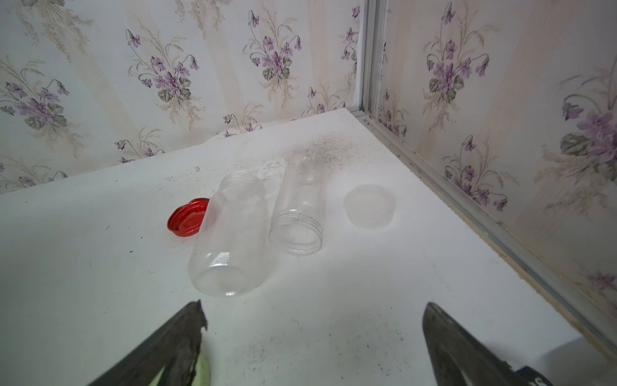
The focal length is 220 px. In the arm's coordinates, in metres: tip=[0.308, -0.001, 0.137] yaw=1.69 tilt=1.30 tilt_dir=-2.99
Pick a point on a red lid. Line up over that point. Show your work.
Red lid: pixel (185, 220)
Where the gripper would land: (328, 378)
Error right in the image ~ -0.203 m
Error up in the image ~ 0.172 m
Image right, in the arm's axes = (cos(yaw), sin(yaw)) = (cos(1.69), sin(1.69)) = (-0.119, 0.993)
Image up, in the arm's axes = (-sin(yaw), cos(yaw)) = (-0.993, -0.119)
Move = error right * image right + error up * image up = -0.203 * (-0.119, 0.993) + 0.172 * (-0.993, -0.119) = (-0.147, -0.222) m
Goal = tip + move = (0.308, -0.001) + (-0.147, -0.222) = (0.161, -0.223) m
Distance to move = sqrt((-0.147)**2 + (-0.222)**2) = 0.266 m
Lined up to begin with (within 0.02 m)? 0.266 >= 0.02, so no
